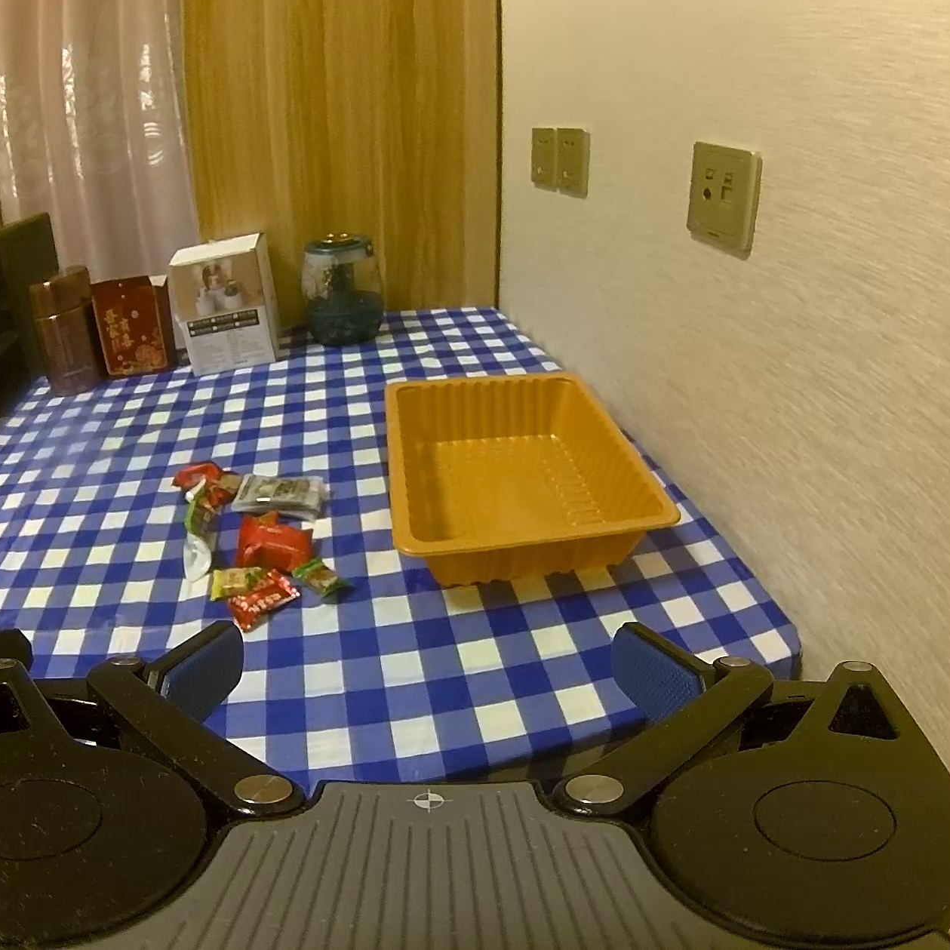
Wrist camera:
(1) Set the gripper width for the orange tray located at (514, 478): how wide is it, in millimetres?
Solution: 214 millimetres
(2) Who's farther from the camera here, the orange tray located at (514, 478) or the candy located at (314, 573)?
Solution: The orange tray, I'd say.
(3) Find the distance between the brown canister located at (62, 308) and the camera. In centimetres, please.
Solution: About 71.8 centimetres from the camera.
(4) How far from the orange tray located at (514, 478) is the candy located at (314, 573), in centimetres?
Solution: About 22.8 centimetres, straight-line.
